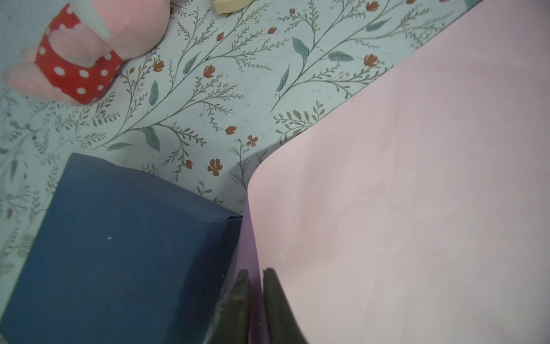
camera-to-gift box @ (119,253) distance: 122 mm
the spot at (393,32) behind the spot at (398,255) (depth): 28 mm
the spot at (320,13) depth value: 196 mm
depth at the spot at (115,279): 120 mm
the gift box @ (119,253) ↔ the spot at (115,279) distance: 15 mm
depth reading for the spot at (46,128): 280 mm
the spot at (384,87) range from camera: 168 mm
